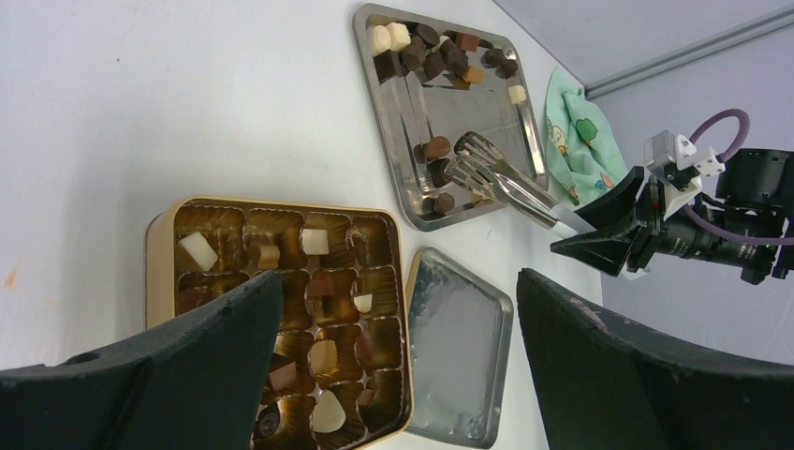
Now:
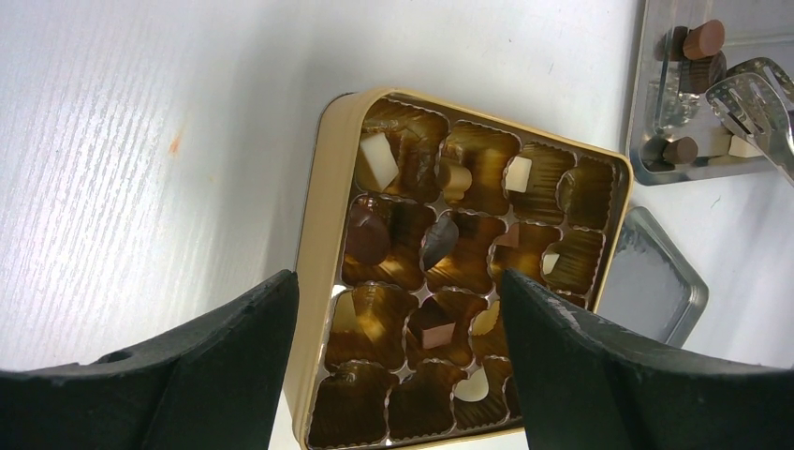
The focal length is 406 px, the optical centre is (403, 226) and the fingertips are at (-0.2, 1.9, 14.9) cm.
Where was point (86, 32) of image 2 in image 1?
out of view
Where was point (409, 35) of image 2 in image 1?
[208, 163]
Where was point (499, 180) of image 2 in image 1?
[298, 246]
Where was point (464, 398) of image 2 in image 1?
[325, 430]
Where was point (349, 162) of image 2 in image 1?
[169, 257]
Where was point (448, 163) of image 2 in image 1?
[259, 244]
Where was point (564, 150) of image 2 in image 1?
[338, 214]
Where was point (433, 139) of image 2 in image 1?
[238, 227]
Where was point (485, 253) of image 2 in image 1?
[303, 301]
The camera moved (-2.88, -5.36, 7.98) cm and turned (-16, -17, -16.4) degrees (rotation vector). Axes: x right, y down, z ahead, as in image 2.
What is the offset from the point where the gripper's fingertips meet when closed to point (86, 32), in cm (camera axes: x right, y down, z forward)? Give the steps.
In image 1: out of view, so can't triangulate
Estimated depth ≈ 16.1 cm
Right of the camera ≈ -12.7 cm
Down from the camera ≈ -7.8 cm
Offset = (right, down, depth) − fingertips = (-12.7, -7.8, 16.1) − (-0.2, 1.9, 14.9) = (-12.5, -9.7, 1.2) cm
Would closing now pinch that exact spot? no
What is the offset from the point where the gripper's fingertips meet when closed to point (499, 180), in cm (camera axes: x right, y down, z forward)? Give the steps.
In image 1: (298, 246)
Lens distortion: small
Corrected for the turn = (298, 246) rotated by (16, 17, 16.4) degrees = (434, 119)
Shift in x = 434 − 499 = -65 px
Pixels from centre = 434 − 403 = 31 px
Depth = (focal length × move right − pixels from centre × move ahead) ÷ shift = (406 × (-2.88) − 31 × 7.98) ÷ (-65) = (-1169.28 − 247.38) ÷ (-65) = -1416.66 ÷ (-65) = 21.8 cm
Right of the camera = (x − centre x) × depth ÷ focal length = (499 − 403) × 21.8 ÷ 406 = 5.2 cm
Down from the camera = (y − centre y) × depth ÷ focal length = (180 − 226) × 21.8 ÷ 406 = -2.5 cm
Offset = (right, down, depth) − fingertips = (5.2, -2.5, 21.8) − (-0.2, 1.9, 14.9) = (5.4, -4.4, 6.9) cm
Would closing now pinch that exact spot? no
